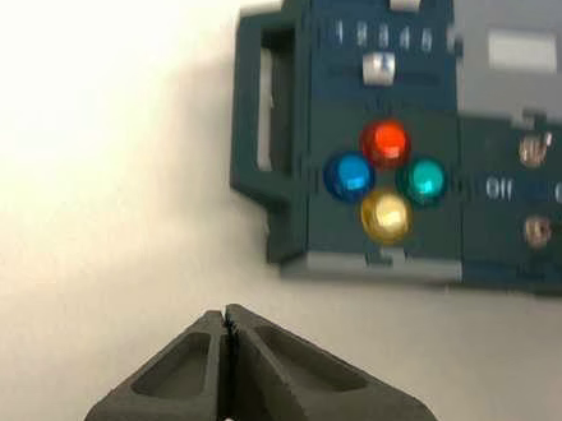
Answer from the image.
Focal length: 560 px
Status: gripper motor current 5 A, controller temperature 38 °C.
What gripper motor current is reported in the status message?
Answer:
The reported gripper motor current is 5 A.
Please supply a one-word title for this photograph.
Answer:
Controls
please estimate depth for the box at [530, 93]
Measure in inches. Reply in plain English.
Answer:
Looks like 15.8 in.
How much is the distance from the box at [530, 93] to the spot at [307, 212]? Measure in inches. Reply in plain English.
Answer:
Looks like 6.9 in.
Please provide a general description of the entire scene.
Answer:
A dark device with a handle, colored round buttons, and various controls rests on a pale surface in the upper right of the view. The closed dark jaws of a gripper are visible at the bottom, and the image is somewhat blurry.
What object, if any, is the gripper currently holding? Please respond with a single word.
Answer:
Nothing
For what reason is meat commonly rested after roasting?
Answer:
Meat is commonly rested so that it retains more of its juices when it is carved.
